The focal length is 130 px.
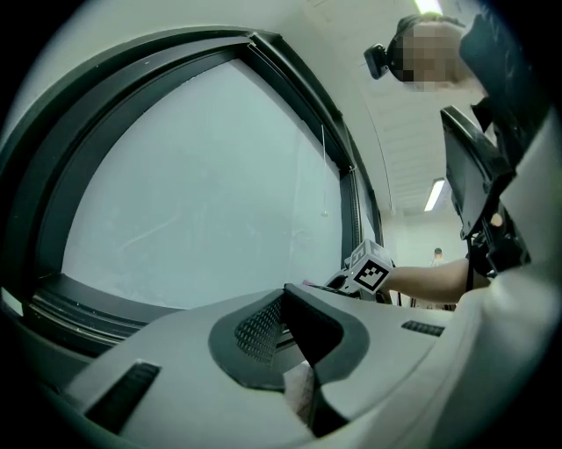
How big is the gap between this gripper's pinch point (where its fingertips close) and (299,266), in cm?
26.1

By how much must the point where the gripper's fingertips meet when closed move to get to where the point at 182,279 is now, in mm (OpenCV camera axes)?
(-153, 27, 46)

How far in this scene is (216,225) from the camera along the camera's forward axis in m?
0.210

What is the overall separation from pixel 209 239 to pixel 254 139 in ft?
0.859

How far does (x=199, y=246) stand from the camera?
18.4cm

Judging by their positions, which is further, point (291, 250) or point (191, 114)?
point (291, 250)

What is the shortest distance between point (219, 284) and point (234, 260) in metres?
0.050

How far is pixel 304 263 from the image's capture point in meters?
0.379

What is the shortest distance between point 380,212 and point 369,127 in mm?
2360

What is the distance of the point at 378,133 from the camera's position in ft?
4.210

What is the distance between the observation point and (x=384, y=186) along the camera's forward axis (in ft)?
6.871

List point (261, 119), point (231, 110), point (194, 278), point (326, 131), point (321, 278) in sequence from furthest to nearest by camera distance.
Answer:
point (326, 131) → point (321, 278) → point (261, 119) → point (231, 110) → point (194, 278)

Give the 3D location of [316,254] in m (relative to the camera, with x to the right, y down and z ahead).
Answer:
(0.117, 0.105, 0.440)

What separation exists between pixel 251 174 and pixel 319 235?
317mm

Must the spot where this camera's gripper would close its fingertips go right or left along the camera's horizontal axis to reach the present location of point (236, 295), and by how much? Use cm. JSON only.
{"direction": "left", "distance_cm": 9.0}

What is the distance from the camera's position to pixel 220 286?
198 mm

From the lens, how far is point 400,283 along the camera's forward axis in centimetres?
21.3

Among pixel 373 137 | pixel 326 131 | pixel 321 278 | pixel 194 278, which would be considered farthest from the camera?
pixel 373 137

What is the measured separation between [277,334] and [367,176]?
8.392ft

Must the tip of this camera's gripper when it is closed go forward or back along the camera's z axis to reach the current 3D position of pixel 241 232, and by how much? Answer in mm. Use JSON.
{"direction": "forward", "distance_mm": 133}

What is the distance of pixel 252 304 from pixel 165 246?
160mm

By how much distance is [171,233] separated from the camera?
15.6 centimetres

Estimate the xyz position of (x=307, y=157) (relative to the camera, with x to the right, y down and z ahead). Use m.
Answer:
(0.103, -0.272, 0.500)

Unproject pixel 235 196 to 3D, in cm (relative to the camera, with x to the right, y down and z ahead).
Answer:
(-9.0, -5.3, 24.4)

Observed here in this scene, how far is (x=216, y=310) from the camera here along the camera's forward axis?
2.68 inches

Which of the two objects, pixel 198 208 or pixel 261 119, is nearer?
pixel 198 208

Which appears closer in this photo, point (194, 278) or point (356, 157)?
point (194, 278)
